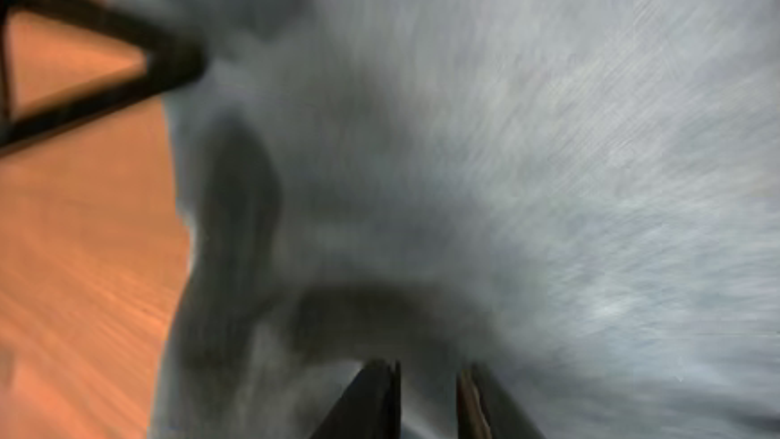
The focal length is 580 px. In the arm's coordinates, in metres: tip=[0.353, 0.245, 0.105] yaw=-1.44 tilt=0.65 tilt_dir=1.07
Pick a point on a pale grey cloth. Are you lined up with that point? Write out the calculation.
Pale grey cloth: pixel (510, 137)
Where the gripper would land if it went straight down: (610, 261)
Error right in the image ~ -0.036 m
Error up in the image ~ 0.040 m
Image right, in the arm's axes = (cos(yaw), sin(yaw)) = (cos(-1.44), sin(-1.44)) = (0.130, -0.991)
Image up, in the arm's axes = (-sin(yaw), cos(yaw)) = (0.991, 0.130)
Move = error right * image right + error up * image up = -0.036 * (0.130, -0.991) + 0.040 * (0.991, 0.130) = (0.035, 0.041) m
Target = tip + move = (0.353, 0.245) + (0.035, 0.041) = (0.388, 0.286) m
Distance to move = sqrt(0.035**2 + 0.041**2) = 0.054 m
Lined up (within 0.02 m)? 0.054 >= 0.02, so no
